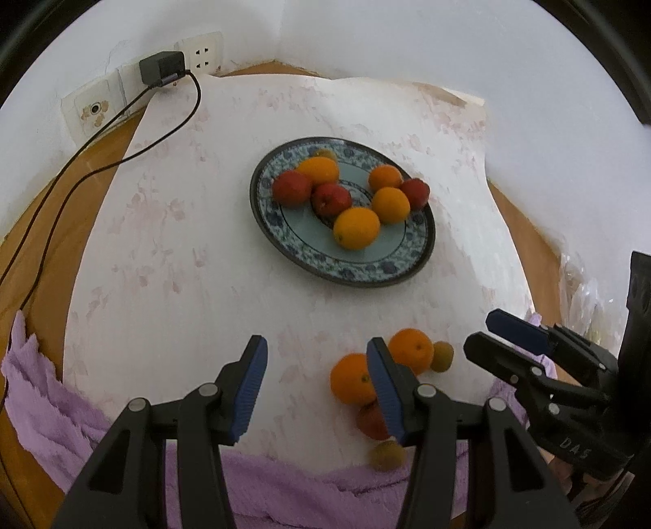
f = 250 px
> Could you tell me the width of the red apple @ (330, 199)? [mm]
To grasp the red apple @ (330, 199), the gripper must open about 33 mm.
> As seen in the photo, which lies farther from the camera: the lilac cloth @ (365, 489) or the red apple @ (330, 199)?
Seen from the camera, of the lilac cloth @ (365, 489) and the red apple @ (330, 199) the further one is the red apple.
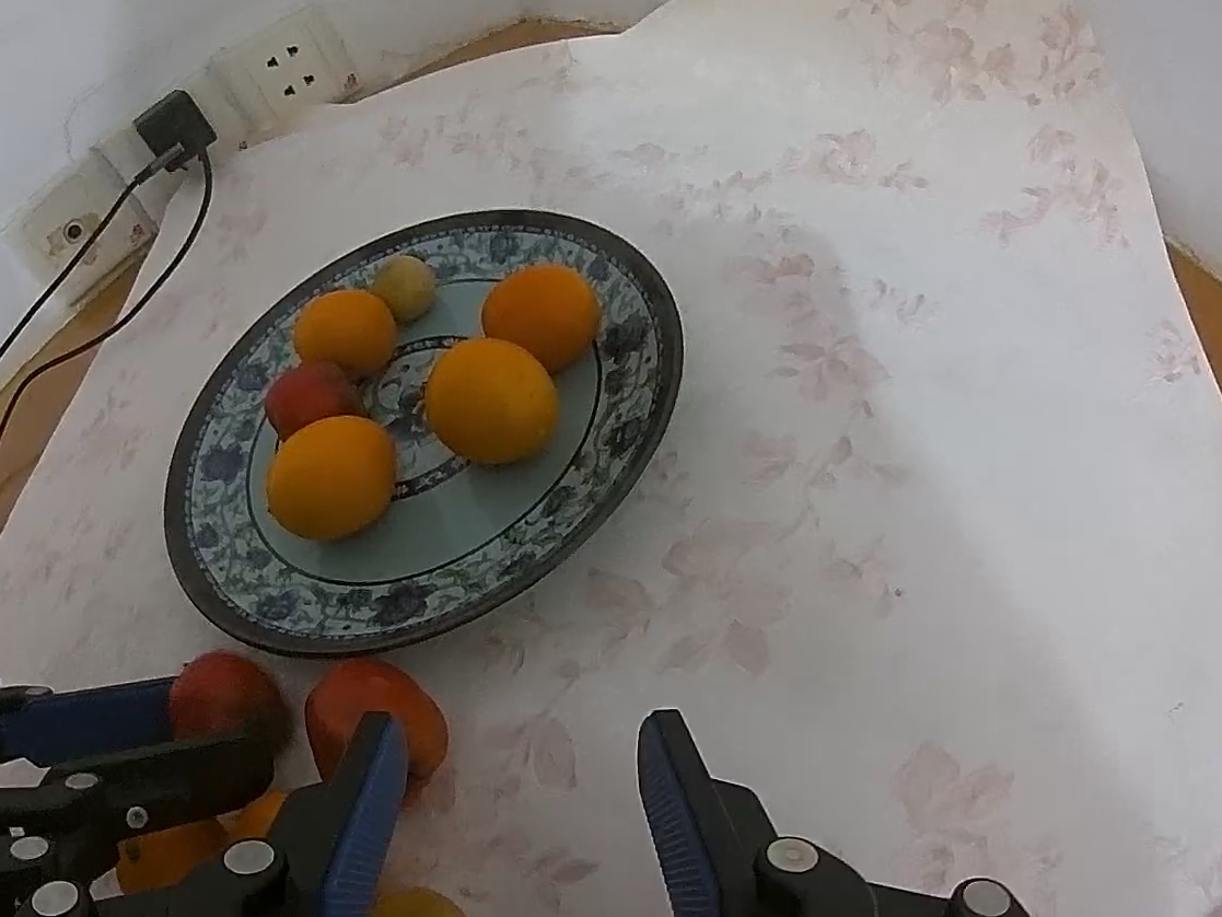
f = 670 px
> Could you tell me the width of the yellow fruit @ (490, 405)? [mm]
To grasp the yellow fruit @ (490, 405), the gripper must open about 35 mm.
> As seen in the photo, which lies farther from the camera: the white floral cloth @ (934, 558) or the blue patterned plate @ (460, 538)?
Seen from the camera, of the white floral cloth @ (934, 558) and the blue patterned plate @ (460, 538) the further one is the blue patterned plate.
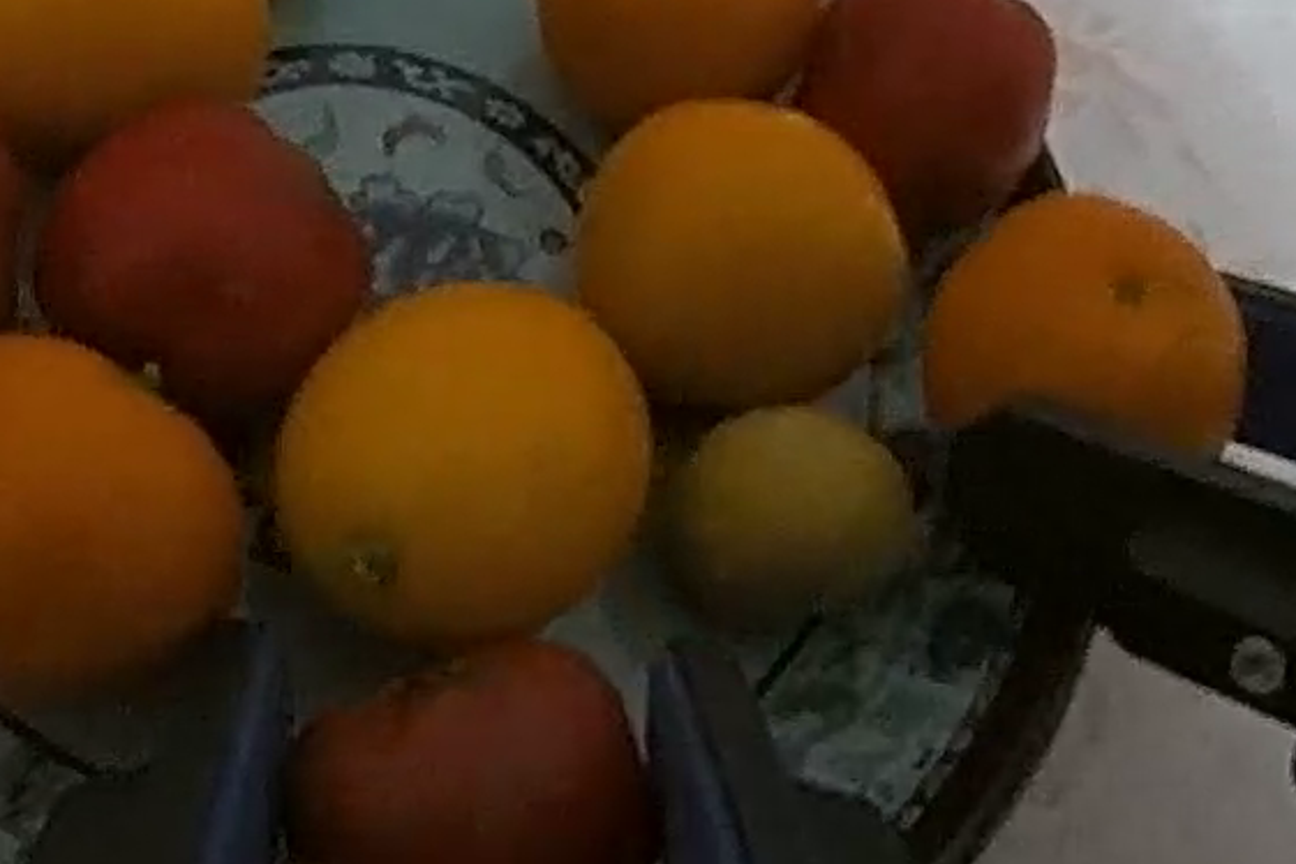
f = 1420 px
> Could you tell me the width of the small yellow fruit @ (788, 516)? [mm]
To grasp the small yellow fruit @ (788, 516), the gripper must open about 25 mm.
